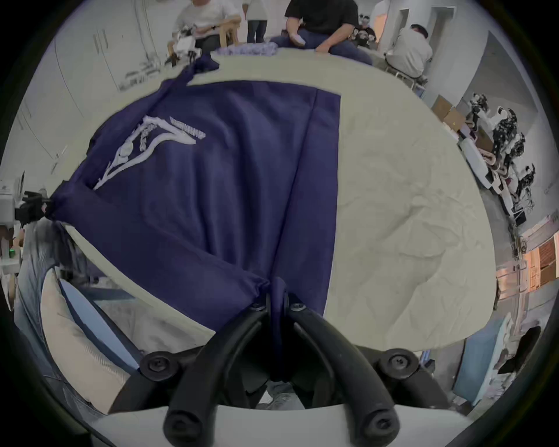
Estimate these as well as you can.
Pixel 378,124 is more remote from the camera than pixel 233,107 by 4 centimeters.
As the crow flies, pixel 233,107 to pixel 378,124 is 25 centimeters.
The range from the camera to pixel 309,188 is 15 centimeters.
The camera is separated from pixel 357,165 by 18 centimeters.
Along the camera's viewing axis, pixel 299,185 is 15 centimeters out.
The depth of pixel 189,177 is 16 centimeters.
